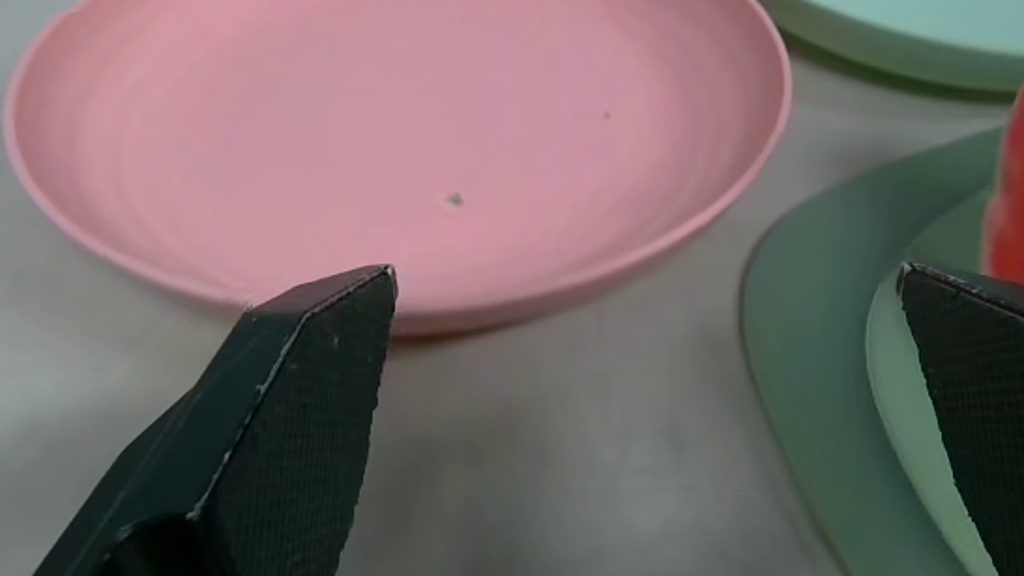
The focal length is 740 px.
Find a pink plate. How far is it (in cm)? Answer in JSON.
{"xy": [397, 92], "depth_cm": 22.1}
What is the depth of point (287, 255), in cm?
17.0
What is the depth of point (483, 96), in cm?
22.2
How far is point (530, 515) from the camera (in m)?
0.135
